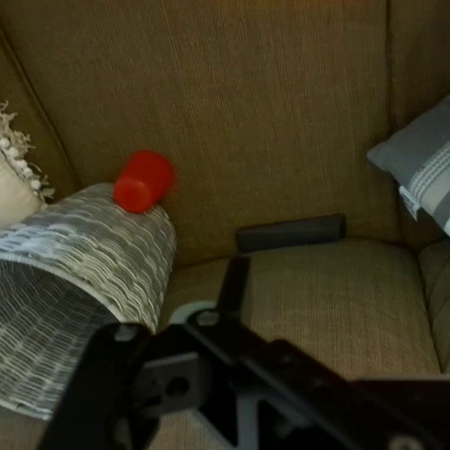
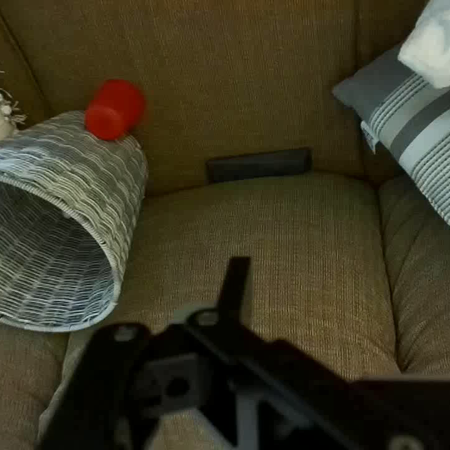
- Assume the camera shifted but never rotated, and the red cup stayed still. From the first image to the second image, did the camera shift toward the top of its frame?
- no
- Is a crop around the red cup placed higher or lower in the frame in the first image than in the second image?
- lower
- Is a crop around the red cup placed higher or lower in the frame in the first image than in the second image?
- lower
